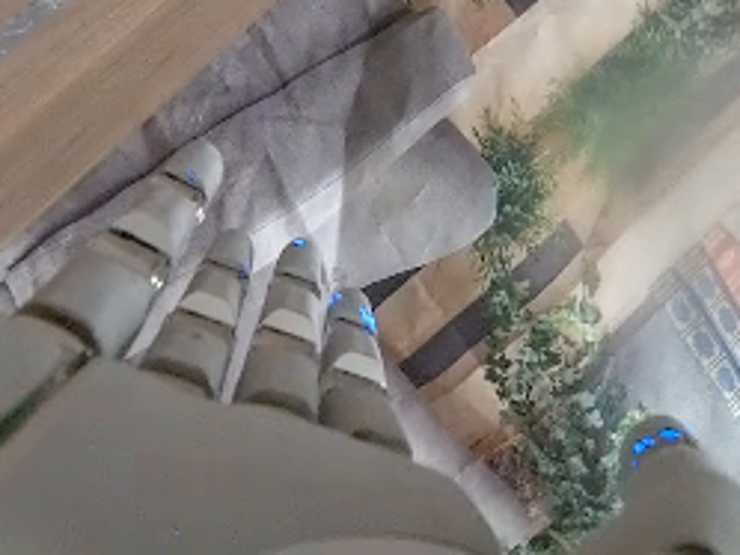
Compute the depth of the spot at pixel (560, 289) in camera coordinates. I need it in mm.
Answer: around 594 mm
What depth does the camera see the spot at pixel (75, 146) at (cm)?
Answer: around 46.1 cm
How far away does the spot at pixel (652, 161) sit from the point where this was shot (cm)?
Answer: around 63.1 cm
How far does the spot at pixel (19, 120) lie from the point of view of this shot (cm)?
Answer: around 35.6 cm
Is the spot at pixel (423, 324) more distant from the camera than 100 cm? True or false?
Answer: false
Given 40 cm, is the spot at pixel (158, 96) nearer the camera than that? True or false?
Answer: false
